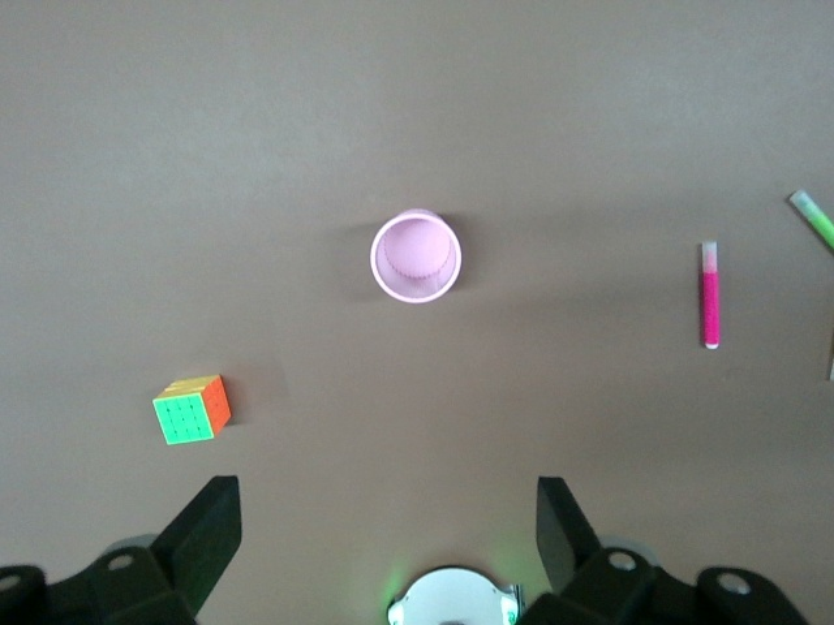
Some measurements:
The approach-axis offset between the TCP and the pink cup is 17 in.
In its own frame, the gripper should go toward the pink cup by 0 in to the right and 4 in up.
